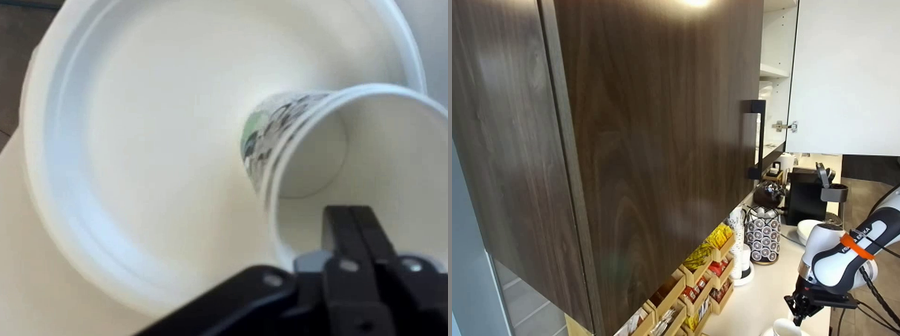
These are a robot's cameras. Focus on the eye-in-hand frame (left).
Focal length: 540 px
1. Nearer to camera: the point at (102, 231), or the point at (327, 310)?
point at (327, 310)
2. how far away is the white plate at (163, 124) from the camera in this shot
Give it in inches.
12.0
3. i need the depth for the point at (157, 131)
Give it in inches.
12.0
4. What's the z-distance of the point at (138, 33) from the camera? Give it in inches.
11.3
